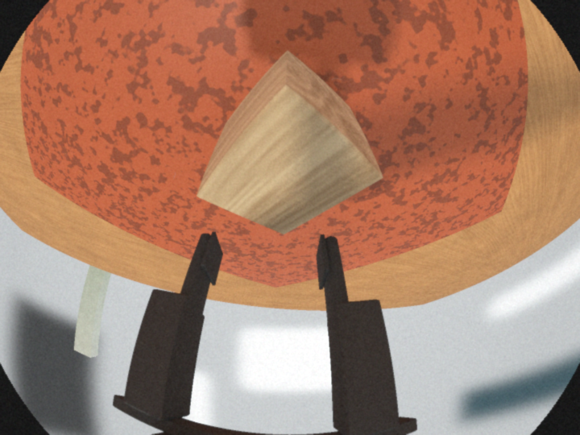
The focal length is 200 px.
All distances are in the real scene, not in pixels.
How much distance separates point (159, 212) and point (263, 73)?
0.469 feet

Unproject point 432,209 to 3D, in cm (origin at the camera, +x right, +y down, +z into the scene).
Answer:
(12.6, -0.7, 14.8)

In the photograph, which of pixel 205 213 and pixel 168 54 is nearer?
pixel 168 54

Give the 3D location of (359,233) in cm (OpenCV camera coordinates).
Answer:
(6.5, 1.5, 18.0)

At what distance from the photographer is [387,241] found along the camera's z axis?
19.7 centimetres

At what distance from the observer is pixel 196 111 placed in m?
0.08

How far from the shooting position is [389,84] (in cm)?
6.9

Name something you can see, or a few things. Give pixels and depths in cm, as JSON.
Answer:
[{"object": "block", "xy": [288, 151], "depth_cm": 4.7}]

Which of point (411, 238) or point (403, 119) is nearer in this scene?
point (403, 119)

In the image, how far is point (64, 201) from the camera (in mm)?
131

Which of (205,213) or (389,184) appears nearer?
(389,184)

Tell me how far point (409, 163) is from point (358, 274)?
0.23 metres

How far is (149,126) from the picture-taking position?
0.08 metres

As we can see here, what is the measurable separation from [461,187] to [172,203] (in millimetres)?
235

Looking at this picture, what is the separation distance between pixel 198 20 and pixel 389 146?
11.1 cm

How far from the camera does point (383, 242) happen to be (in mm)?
198

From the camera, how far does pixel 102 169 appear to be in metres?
0.10

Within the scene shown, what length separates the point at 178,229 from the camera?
0.17 m
